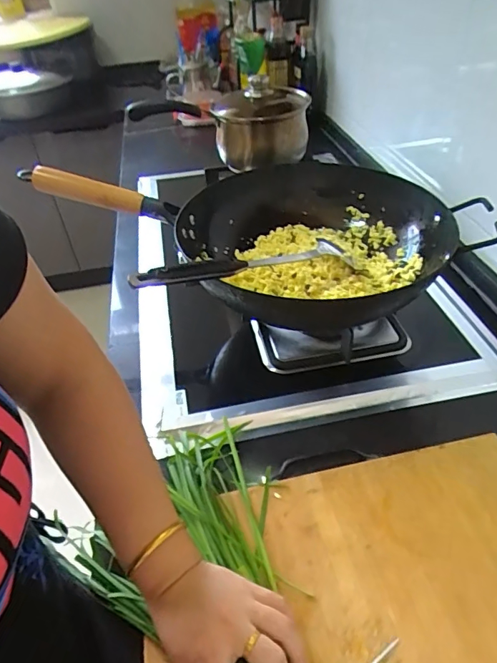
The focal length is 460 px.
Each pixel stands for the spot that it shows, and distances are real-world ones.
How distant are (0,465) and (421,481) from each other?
0.394 m

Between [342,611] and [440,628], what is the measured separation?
0.076 m

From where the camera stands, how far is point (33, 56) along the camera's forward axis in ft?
5.316

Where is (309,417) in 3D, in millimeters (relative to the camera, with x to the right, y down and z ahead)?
(72, 101, 545)

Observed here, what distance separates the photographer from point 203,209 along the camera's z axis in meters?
0.647

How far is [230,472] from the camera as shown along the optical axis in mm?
488

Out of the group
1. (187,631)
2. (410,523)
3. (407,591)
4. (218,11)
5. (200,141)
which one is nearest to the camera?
(187,631)

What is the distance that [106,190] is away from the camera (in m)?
0.576

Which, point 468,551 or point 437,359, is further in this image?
point 437,359

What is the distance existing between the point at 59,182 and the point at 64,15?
1.572m

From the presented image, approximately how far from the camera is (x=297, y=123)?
78.8cm

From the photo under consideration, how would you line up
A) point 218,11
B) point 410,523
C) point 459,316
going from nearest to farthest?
point 410,523 → point 459,316 → point 218,11

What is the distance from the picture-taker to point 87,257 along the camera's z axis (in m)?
0.961

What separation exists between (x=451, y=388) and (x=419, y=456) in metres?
0.125

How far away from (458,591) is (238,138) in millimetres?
749

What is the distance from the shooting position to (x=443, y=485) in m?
0.456

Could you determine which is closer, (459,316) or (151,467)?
(151,467)

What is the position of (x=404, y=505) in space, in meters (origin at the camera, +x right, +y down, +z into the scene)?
(0.150, 0.167, 0.444)

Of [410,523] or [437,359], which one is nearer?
[410,523]

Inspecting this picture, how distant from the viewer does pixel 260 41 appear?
3.702 ft

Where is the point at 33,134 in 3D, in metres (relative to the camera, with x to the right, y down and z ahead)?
(-0.741, -0.679, 1.558)

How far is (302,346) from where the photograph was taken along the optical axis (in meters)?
0.633

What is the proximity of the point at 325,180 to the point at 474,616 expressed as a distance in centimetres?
56.7
